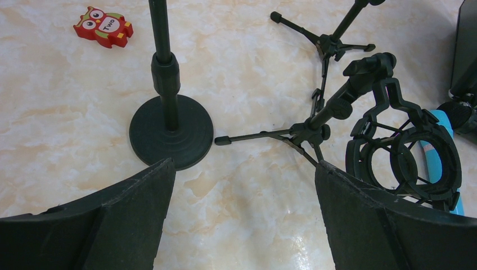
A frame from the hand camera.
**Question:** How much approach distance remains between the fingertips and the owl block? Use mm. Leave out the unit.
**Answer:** 271

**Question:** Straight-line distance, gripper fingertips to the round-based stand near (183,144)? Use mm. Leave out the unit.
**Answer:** 183

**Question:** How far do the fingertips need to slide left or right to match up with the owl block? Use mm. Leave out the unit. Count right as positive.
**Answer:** -207

